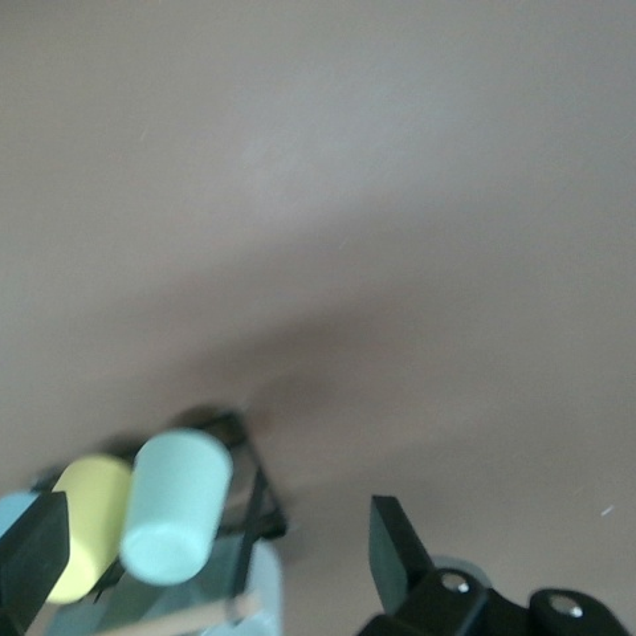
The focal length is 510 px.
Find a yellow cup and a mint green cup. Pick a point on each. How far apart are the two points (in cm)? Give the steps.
Yellow cup: at (86, 524), depth: about 35.1 cm
Mint green cup: at (172, 506), depth: about 33.8 cm
Offset in the image plane: about 6.4 cm
Depth offset = 35.1 - 33.8 = 1.3 cm
Straight-line distance = sqrt(offset in the image plane^2 + depth offset^2) = sqrt(6.4^2 + 1.3^2) = 6.5 cm
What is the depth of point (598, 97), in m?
0.391
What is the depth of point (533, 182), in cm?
40.9
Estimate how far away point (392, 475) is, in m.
0.477
